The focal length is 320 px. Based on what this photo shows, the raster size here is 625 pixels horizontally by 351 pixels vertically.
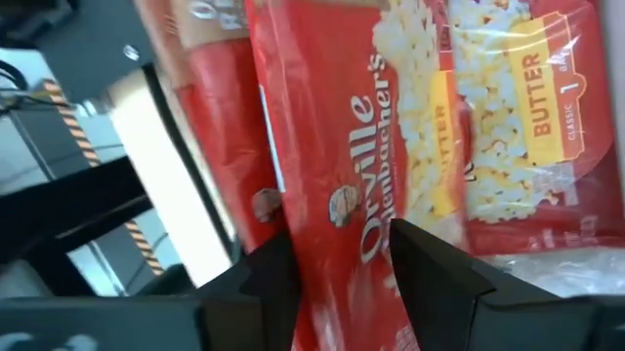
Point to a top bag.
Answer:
(420, 116)

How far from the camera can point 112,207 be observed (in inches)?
18.60

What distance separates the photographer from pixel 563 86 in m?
0.14

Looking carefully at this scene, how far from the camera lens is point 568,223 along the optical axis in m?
0.15

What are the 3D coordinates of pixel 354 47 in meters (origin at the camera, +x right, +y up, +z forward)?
(0.013, 0.042, 0.101)

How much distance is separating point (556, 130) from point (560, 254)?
0.205 ft

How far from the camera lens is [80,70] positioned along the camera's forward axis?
23.9cm

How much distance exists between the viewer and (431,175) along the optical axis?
143 millimetres

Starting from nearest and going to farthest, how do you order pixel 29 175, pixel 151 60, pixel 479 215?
pixel 479 215, pixel 151 60, pixel 29 175

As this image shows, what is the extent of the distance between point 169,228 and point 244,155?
0.828 feet

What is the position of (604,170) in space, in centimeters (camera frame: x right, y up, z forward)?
(13.2, 0.4, 14.3)

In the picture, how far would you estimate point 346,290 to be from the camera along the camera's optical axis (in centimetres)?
9.6

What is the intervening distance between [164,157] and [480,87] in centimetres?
24.3

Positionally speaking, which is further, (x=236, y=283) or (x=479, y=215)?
(x=479, y=215)

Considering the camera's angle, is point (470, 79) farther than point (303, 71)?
Yes

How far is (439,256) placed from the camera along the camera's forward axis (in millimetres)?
75

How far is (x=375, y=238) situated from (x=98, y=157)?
1.53 meters

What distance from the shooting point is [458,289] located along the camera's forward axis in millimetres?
63
